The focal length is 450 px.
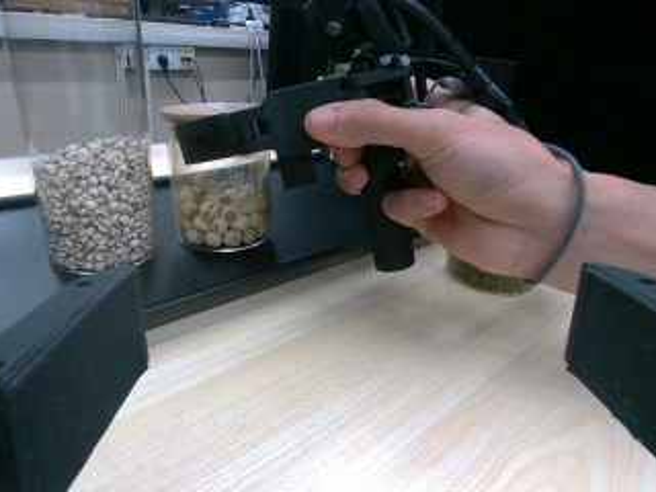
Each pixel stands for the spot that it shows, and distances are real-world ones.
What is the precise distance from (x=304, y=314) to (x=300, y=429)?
8.4cm

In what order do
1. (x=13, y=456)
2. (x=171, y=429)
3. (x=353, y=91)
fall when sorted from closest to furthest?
1. (x=13, y=456)
2. (x=171, y=429)
3. (x=353, y=91)

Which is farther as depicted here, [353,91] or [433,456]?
[353,91]

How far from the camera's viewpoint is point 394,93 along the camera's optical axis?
0.836ft

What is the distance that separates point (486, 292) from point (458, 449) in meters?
0.145

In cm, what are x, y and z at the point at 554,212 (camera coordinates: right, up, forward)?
(10.5, 1.6, 20.8)

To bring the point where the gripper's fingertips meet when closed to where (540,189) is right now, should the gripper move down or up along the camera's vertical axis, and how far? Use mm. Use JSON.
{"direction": "up", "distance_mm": 34}

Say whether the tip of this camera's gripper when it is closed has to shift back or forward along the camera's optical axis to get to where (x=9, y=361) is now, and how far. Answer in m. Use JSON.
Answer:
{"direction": "back", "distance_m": 0.056}

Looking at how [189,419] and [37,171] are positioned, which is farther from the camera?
[37,171]

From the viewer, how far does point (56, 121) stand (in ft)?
0.747

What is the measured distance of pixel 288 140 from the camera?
243 millimetres

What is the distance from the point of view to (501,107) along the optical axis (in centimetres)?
24.9

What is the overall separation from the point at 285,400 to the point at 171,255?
145 mm

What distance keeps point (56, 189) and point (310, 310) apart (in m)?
0.157

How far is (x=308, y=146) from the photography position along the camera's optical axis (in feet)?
0.802

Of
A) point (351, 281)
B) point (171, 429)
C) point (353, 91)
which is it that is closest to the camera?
point (171, 429)

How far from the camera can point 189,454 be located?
16.7cm

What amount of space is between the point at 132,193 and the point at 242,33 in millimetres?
1797

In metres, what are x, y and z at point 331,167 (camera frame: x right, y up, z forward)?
(0.004, 0.095, 0.536)

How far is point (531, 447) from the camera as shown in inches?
7.34

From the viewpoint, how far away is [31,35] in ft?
0.690

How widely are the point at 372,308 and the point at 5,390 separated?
23.0 cm

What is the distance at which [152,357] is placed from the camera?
0.696 ft

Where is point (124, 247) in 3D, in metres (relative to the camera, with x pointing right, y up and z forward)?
(-0.124, -0.001, 0.267)

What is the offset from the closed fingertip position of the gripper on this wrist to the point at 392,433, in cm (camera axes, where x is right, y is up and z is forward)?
(1.9, -7.1, 7.2)

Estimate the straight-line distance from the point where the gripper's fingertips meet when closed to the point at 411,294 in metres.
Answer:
0.188

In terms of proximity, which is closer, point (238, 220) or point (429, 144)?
point (429, 144)
